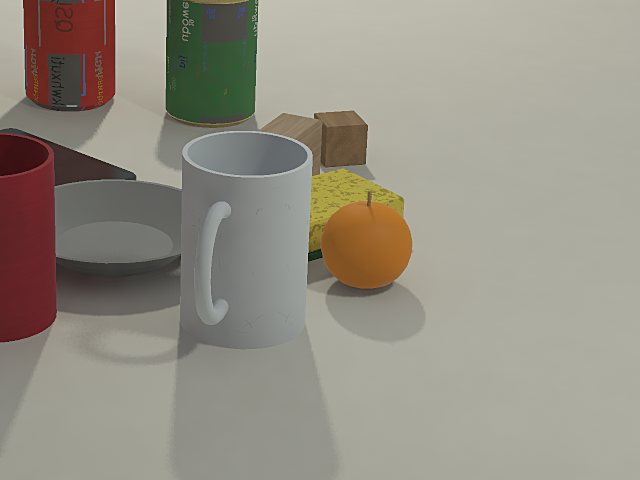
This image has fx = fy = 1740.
<question>Range to the plate located at (117, 226)? Reply in plain English.</question>
<answer>The depth of the plate located at (117, 226) is 1.21 metres.</answer>
<question>What is the distance between the camera and the cube located at (343, 138)? Reply in plain English.</question>
<answer>From the viewpoint of this photo, the cube located at (343, 138) is 1.34 metres away.</answer>
<question>Checking: how far is the spot at (263, 30) from my camera right now? Reply in plain English.</question>
<answer>The z-distance from the camera to the spot at (263, 30) is 1.67 metres.</answer>
<question>Which is further into the scene, the spot at (175, 218) or the spot at (138, 401)? Reply in plain English.</question>
<answer>Measured from the camera, the farther of the spot at (175, 218) and the spot at (138, 401) is the spot at (175, 218).</answer>
